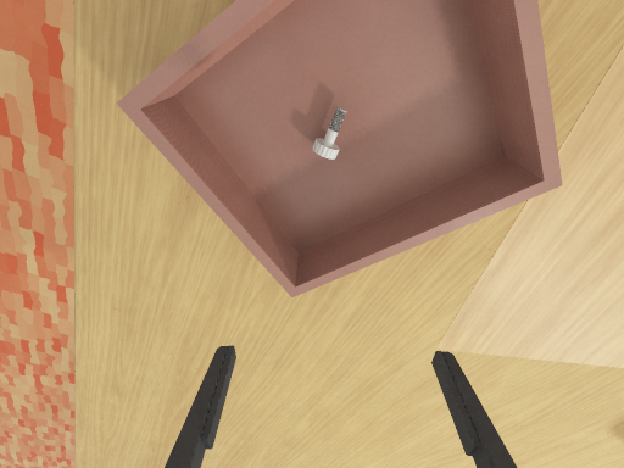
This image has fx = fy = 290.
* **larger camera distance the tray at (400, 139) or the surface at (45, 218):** the surface at (45, 218)
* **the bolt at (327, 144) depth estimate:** 16 centimetres
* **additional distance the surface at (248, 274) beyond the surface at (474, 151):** 6 centimetres
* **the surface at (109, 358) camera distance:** 30 centimetres
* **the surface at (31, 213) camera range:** 100 centimetres
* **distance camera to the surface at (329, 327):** 27 centimetres
